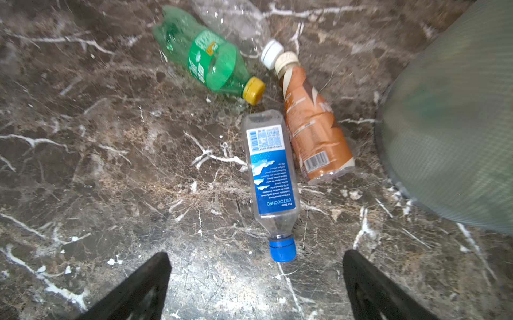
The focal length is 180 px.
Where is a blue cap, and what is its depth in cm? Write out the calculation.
Pixel: (282, 247)
Opposite edges: (270, 253), (295, 247)
Size in the image = √((295 - 270)² + (253 - 247)²) = 26 px
Real size ≈ 2.9 cm
Depth = focal length · real size / size in the image = 180 · 2.9 / 26 = 20.1 cm
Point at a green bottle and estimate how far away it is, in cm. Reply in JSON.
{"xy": [193, 47], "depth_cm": 21.6}
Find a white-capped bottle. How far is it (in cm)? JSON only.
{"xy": [234, 18], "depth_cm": 24.3}
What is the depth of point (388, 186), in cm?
24.2
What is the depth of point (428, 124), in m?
0.18
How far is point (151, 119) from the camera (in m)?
0.27
